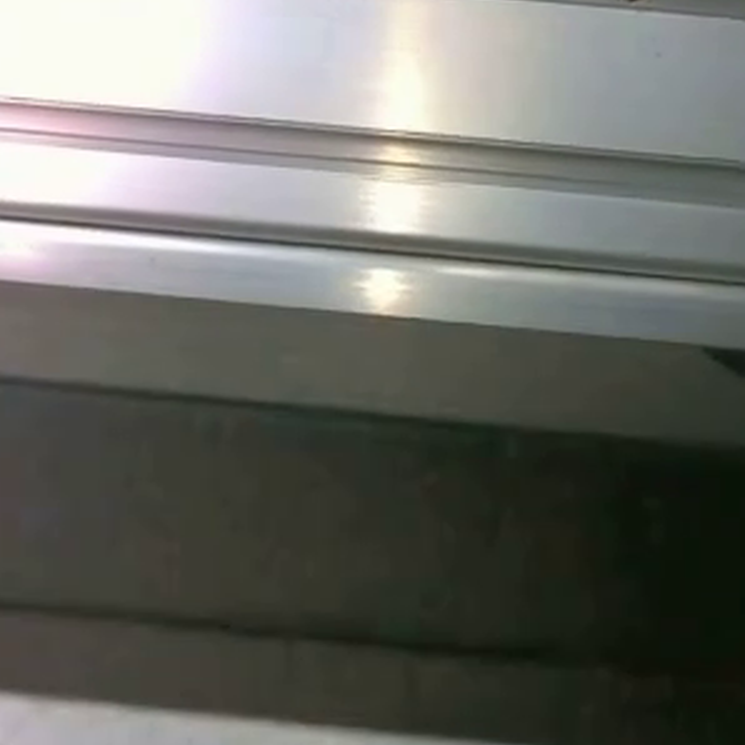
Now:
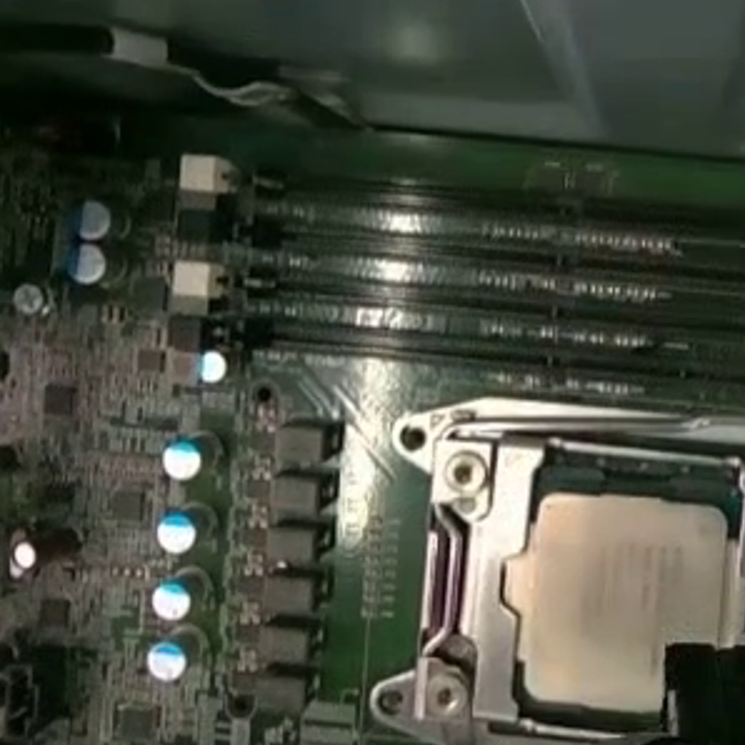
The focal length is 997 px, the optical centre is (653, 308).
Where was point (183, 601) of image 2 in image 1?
out of view
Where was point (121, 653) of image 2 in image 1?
out of view
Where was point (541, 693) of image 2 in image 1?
out of view
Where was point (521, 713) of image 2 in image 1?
out of view
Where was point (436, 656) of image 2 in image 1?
out of view
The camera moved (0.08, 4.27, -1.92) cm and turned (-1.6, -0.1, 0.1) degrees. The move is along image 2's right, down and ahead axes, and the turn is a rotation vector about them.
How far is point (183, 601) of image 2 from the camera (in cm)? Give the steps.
Same point in image 1: out of view, so can't triangulate
Depth ≈ 19.8 cm
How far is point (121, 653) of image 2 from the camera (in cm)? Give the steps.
Same point in image 1: out of view, so can't triangulate
Depth ≈ 20.7 cm
